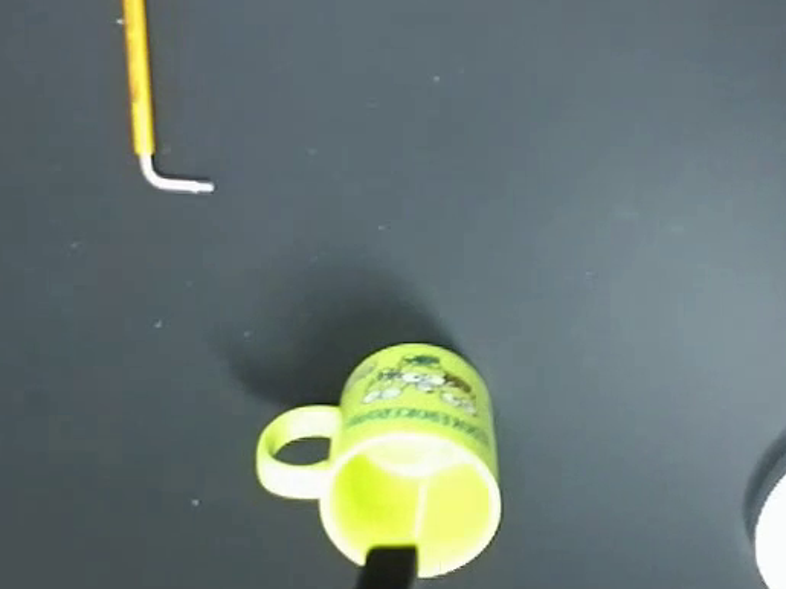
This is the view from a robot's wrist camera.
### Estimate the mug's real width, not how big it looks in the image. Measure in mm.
About 101 millimeters across.

